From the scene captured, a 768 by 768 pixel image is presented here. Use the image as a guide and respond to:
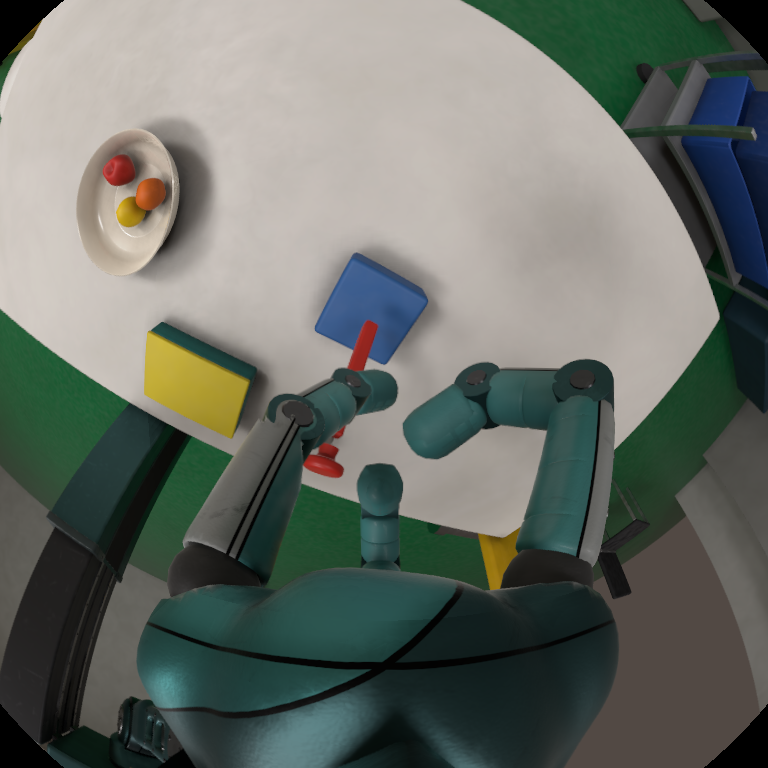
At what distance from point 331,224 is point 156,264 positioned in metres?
0.265

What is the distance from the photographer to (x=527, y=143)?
25.3cm

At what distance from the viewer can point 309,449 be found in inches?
3.37

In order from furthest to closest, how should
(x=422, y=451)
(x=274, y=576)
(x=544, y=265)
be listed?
(x=274, y=576) > (x=544, y=265) > (x=422, y=451)

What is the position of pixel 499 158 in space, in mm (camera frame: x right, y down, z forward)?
(137, -267, 269)

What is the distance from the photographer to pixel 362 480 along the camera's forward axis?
0.112 m

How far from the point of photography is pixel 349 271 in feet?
0.995

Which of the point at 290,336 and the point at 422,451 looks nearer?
the point at 422,451

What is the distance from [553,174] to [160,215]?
0.513m

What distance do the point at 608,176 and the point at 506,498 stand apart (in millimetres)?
663

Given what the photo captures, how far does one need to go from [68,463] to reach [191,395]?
11.402ft

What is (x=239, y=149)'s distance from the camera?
0.253m

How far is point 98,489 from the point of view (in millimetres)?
323

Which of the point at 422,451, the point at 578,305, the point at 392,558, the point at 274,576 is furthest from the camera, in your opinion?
the point at 274,576

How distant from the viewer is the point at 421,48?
0.188 m

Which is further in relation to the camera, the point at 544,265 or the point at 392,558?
the point at 544,265

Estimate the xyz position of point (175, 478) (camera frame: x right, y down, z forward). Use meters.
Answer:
(-1.549, 0.702, 1.790)

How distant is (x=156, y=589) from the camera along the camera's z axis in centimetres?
353.9

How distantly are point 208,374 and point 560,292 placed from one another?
1.680 feet

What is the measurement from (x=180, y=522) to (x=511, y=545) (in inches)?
111.71

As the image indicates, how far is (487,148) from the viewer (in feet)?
0.862

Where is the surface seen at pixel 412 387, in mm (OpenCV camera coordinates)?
(43, 5, 448)

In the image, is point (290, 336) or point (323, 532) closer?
point (290, 336)
